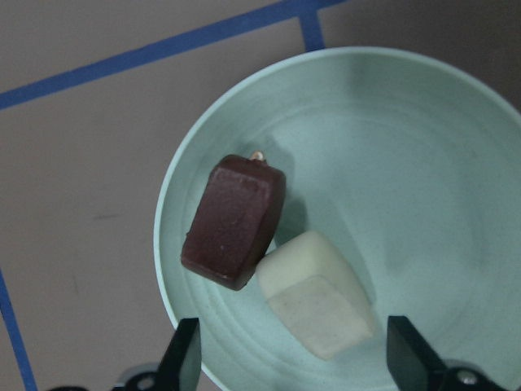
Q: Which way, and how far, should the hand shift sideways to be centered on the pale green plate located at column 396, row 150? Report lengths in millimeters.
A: 56 millimeters right
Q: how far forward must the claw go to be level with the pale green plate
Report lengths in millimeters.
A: 40 millimeters
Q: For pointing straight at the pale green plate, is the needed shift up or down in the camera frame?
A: up
